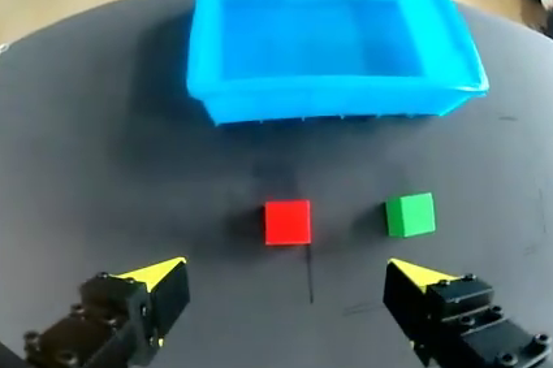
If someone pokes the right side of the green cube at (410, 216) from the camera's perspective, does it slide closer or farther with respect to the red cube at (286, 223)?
Closer
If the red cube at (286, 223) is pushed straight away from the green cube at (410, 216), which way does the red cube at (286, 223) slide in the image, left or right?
Left
